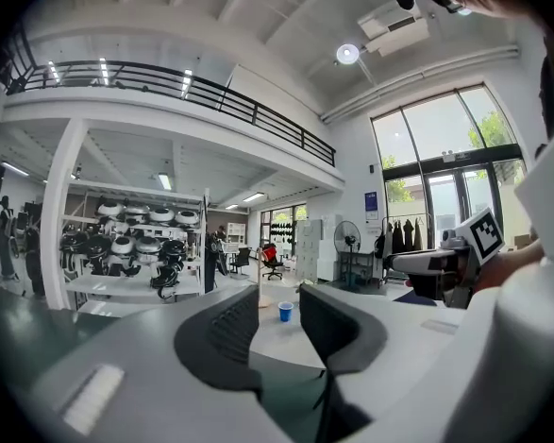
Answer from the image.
Range to the blue cup at column 285, row 311 in cm? Just the number.
Answer:
61
From this vantage point, how far off is pixel column 226, row 159 in cm? Just the number.
Answer:
269
the camera and pixel column 161, row 151 less than 100 centimeters apart?
Answer:
no
In the actual world, the blue cup at column 285, row 311 is how far from pixel column 226, row 159 in cm? Just the number.
Answer:
290
Pixel column 262, row 86 — depth in cm? Just the number.
Answer:
262
Camera-to-pixel column 218, row 281 range in cm? Just the number.
Answer:
365
